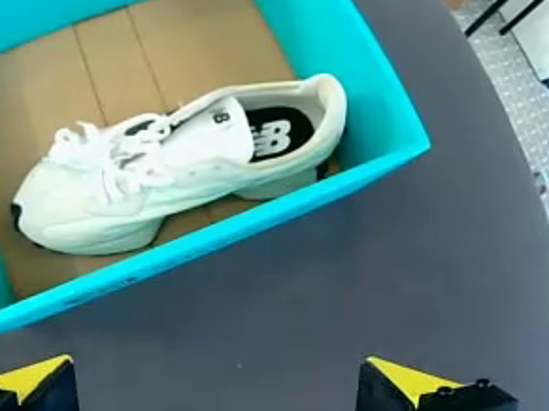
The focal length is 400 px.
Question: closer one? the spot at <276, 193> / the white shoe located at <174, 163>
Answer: the white shoe located at <174, 163>

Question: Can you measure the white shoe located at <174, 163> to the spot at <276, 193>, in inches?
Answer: 4.7 in

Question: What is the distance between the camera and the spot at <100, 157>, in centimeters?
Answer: 26.9 cm

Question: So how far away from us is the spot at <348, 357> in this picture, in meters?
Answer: 0.382 m

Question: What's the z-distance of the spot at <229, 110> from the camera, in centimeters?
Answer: 28.5 cm

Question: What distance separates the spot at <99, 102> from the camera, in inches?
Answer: 14.4 in

